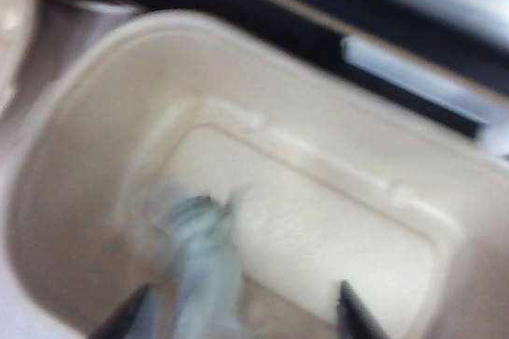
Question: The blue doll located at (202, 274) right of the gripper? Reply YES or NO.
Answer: NO

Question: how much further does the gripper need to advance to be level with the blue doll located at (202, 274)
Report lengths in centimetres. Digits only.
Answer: 5.8

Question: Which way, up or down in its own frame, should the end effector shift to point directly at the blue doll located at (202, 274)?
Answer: down

